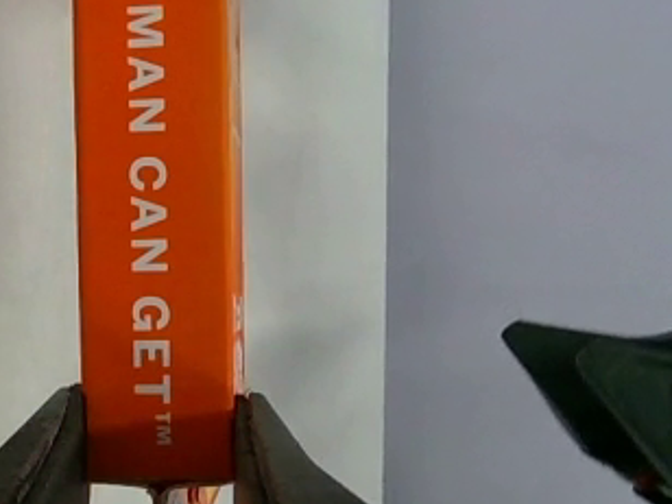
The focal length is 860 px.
What's the depth to the surface at (x=197, y=398) (centimetres)?
13.3 cm.
Tell me the distance from the camera to the surface at (x=214, y=324). [centimetres]
13.3 cm.
Can you tell if the surface at (x=94, y=225) is more than 20 cm away from the camera? Return a boolean.
False
Along the viewing direction, how far away is the surface at (x=313, y=208) (centimetres)?
62.2 cm.
Find the distance between the surface at (x=393, y=7) and the camera. [centimetres]
82.0 cm.
